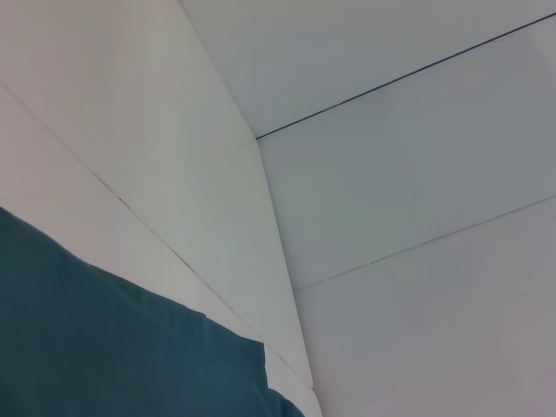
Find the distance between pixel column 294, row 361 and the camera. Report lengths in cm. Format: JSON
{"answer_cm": 84}
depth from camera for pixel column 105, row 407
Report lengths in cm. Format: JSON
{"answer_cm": 32}
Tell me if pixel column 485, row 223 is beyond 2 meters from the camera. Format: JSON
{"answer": false}
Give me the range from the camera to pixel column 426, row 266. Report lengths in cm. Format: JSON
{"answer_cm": 97}
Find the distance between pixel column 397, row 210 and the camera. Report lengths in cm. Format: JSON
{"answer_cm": 104}
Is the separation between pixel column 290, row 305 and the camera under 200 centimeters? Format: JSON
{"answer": true}
